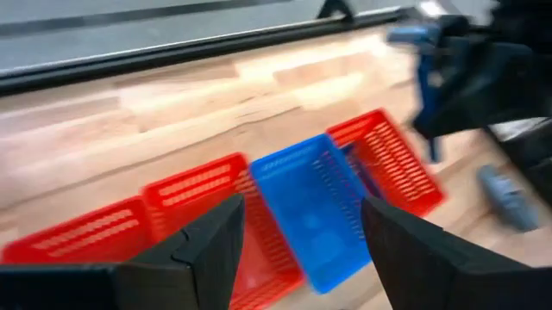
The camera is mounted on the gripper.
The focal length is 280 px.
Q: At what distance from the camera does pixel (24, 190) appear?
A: Roughly 29.1 cm
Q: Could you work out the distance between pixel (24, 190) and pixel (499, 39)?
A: Roughly 44.3 cm
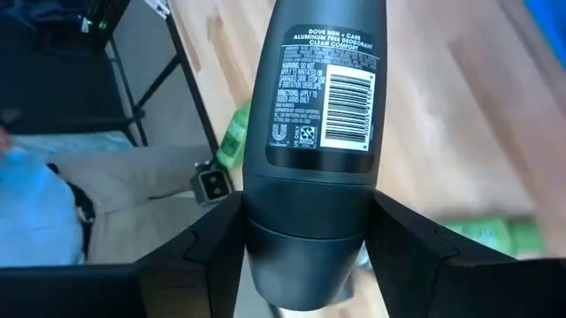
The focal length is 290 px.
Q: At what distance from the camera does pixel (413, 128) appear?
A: Roughly 27.3 cm
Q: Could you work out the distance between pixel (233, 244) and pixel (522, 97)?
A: Roughly 25.6 cm
